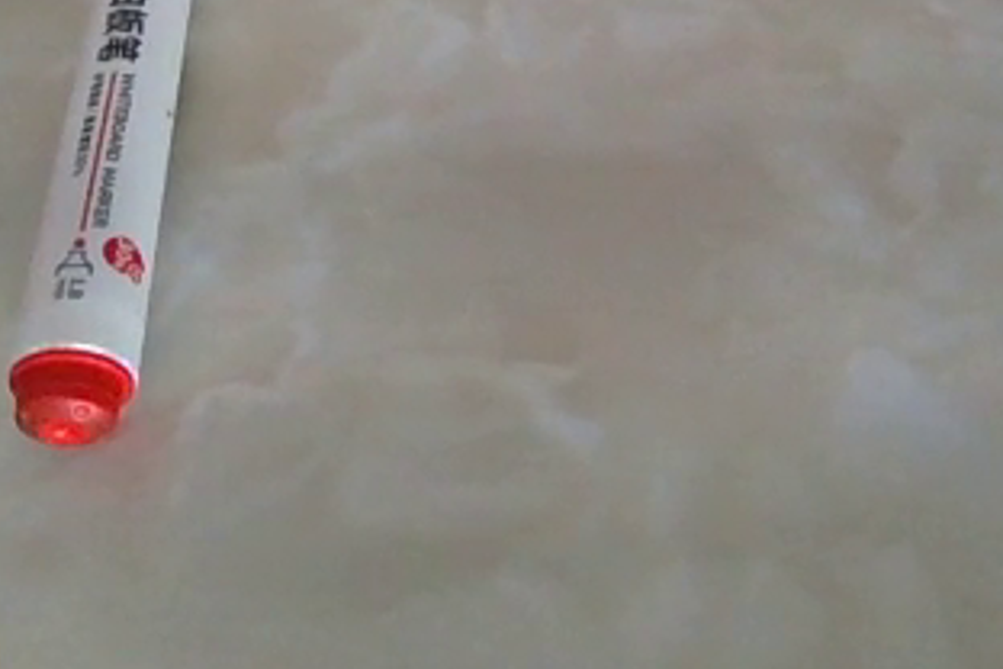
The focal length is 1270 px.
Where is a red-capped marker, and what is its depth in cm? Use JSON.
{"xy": [114, 136], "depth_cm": 19.2}
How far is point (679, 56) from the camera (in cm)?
23.4
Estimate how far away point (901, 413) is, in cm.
18.7
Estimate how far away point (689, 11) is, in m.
0.242
